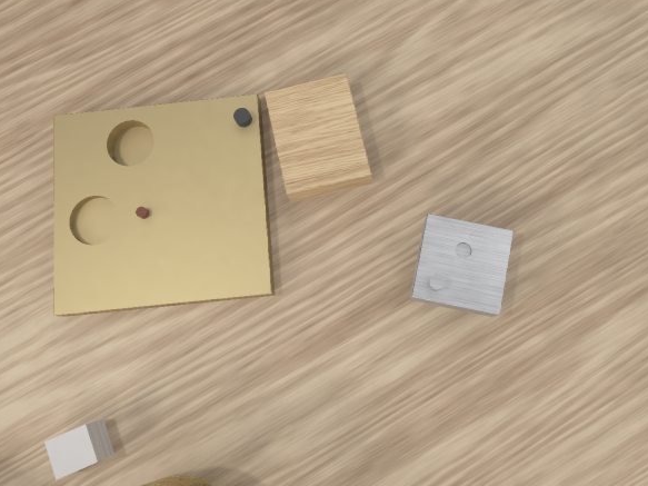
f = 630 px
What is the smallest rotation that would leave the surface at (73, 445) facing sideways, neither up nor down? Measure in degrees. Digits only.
90
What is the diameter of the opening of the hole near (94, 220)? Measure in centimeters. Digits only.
4
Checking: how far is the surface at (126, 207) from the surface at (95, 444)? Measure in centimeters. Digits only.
19
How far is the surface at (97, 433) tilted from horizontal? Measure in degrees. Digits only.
90
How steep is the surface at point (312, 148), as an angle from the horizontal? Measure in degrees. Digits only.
0
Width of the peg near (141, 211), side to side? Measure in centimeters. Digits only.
1
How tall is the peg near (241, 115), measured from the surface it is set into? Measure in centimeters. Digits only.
1
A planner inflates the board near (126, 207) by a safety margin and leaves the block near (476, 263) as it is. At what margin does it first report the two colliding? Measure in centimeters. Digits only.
11
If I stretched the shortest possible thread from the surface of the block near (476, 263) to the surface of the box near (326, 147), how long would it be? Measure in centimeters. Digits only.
6
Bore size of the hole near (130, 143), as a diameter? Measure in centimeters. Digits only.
4
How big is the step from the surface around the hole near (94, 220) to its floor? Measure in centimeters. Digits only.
1
